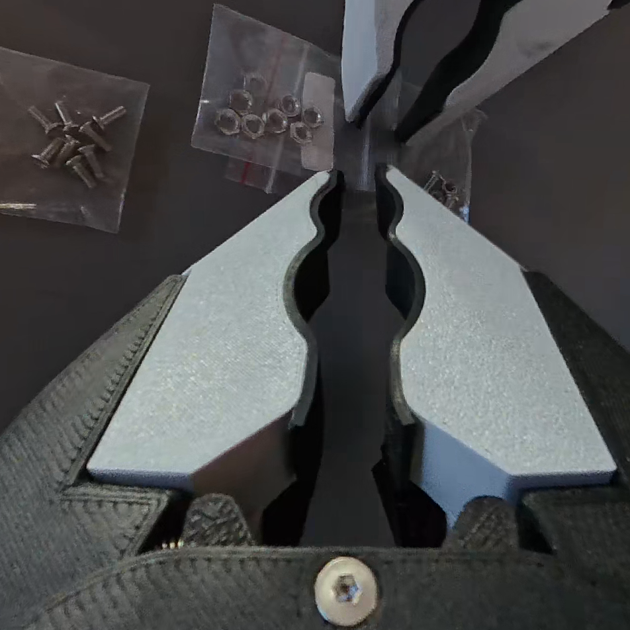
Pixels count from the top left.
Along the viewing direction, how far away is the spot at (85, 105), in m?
around 0.131 m
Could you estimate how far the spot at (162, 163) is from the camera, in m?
around 0.136 m
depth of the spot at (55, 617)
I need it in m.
around 0.057 m
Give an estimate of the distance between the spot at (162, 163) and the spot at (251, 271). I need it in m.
around 0.057 m
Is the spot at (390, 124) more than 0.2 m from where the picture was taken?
no
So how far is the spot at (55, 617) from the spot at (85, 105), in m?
around 0.114 m
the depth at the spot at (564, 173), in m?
around 0.176 m
